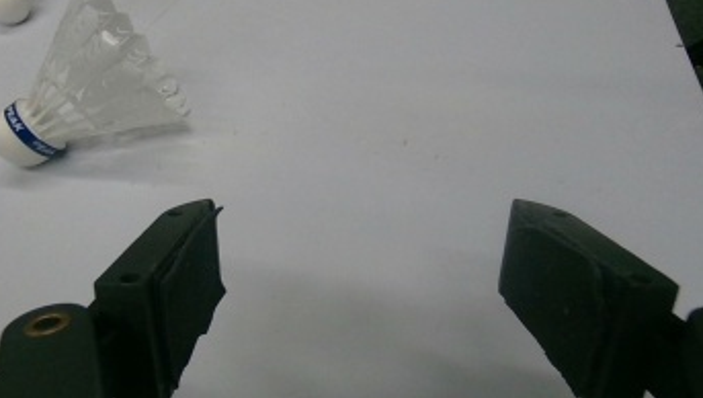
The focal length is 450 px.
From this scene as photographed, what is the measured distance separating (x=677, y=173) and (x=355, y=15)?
0.17m

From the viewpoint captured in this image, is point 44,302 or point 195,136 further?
point 195,136

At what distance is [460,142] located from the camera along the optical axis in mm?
174

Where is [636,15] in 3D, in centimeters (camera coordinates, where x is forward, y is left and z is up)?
(21.9, -13.3, 8.6)

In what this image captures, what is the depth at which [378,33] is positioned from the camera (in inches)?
9.23

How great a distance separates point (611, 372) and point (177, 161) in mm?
167

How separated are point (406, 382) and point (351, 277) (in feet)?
0.12

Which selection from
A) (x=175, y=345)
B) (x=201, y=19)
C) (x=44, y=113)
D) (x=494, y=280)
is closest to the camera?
(x=175, y=345)

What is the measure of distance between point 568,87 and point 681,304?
0.10 meters

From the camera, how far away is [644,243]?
13.7cm

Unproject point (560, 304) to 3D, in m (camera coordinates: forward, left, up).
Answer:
(0.080, -0.037, -0.019)

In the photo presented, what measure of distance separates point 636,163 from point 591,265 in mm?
106

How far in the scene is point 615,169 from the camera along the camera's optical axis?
15.8 centimetres

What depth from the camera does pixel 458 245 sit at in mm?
143

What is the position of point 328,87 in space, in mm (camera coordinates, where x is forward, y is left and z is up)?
(208, 11, 52)

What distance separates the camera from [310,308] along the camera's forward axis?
133 mm

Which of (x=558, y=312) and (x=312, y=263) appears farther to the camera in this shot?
(x=312, y=263)

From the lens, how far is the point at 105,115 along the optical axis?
0.18 m

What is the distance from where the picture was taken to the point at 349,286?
137 mm

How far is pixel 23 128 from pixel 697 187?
249 mm

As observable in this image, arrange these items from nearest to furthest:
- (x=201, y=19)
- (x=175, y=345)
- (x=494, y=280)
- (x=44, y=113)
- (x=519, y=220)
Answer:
(x=175, y=345) < (x=519, y=220) < (x=494, y=280) < (x=44, y=113) < (x=201, y=19)

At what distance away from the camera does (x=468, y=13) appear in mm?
238

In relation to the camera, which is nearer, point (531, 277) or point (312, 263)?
point (531, 277)
